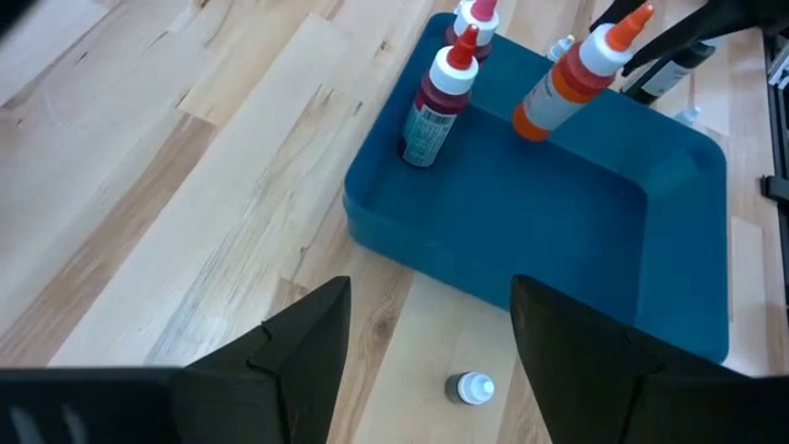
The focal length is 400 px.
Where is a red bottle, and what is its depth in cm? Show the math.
Position in the image: (441, 99)
Edge pixels: (421, 82), (464, 107)
Size in the image = sqrt((464 - 421)^2 + (107 - 82)^2) = 50 px
Actual size ≈ 3.2 cm
Distance = focal length * actual size / size in the image = 400 * 3.2 / 50 = 25.6 cm
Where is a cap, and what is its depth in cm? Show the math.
Position in the image: (475, 382)
Edge pixels: (457, 387), (493, 387)
Size in the image = 493 - 457 = 36 px
Actual size ≈ 2.1 cm
Distance = focal length * actual size / size in the image = 400 * 2.1 / 36 = 23.3 cm
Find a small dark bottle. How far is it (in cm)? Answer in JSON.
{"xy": [656, 78], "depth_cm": 37.7}
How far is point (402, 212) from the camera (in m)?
0.31
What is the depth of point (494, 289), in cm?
25.9
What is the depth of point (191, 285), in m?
0.25
